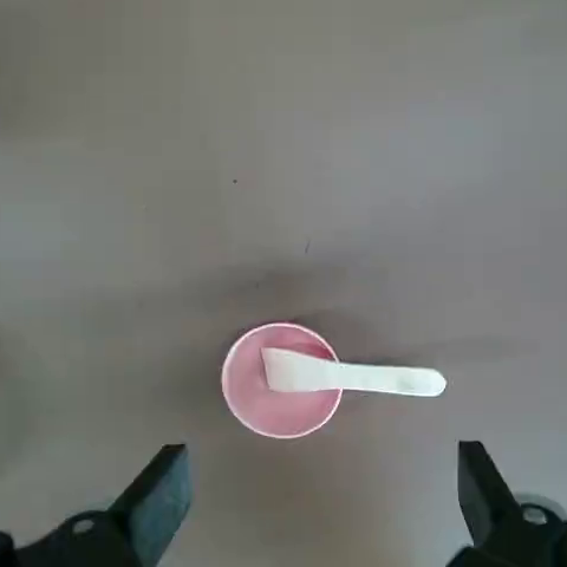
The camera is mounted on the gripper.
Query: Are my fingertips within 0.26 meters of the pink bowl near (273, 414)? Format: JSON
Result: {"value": false}
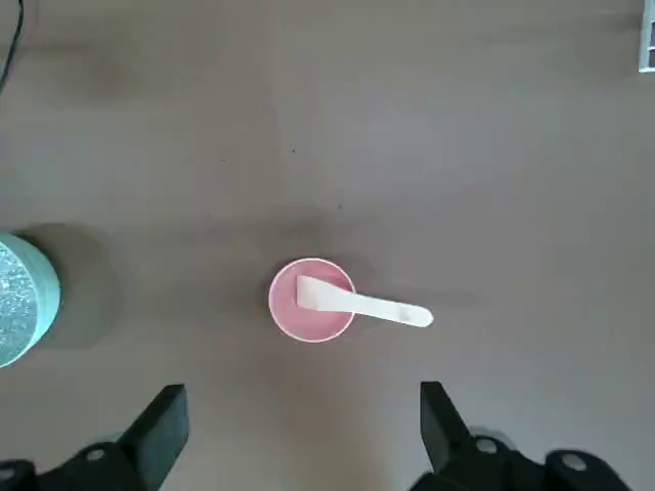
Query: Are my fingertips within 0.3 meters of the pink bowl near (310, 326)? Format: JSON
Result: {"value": false}
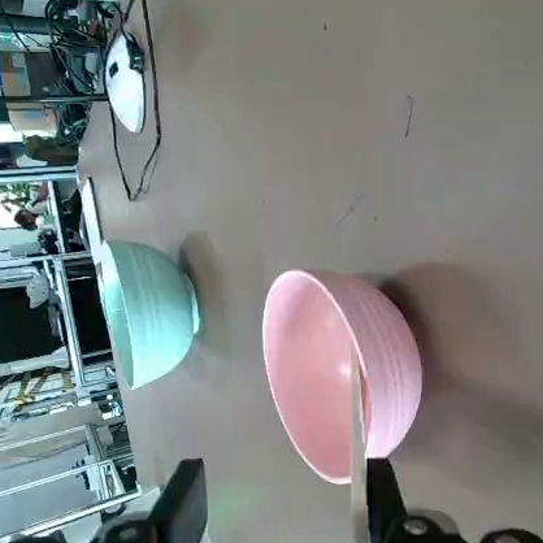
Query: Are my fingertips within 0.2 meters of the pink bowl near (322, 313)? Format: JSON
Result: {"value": true}
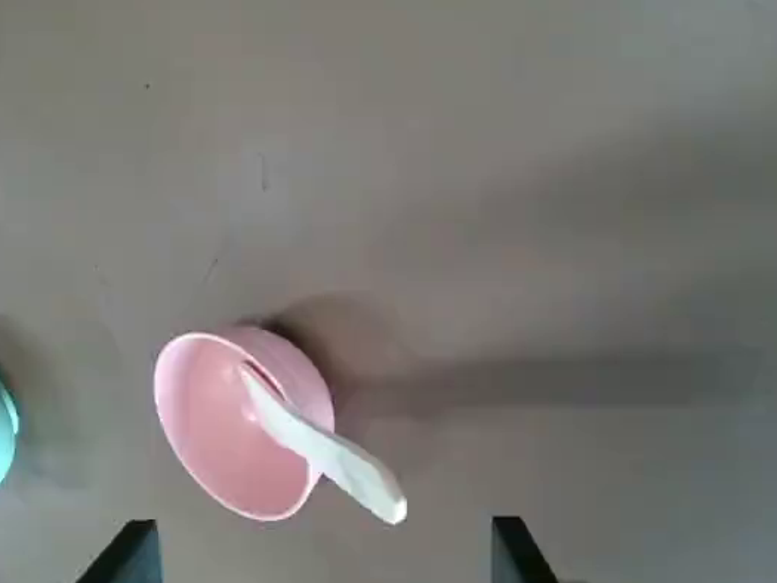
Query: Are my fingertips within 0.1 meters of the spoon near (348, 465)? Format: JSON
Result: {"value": true}
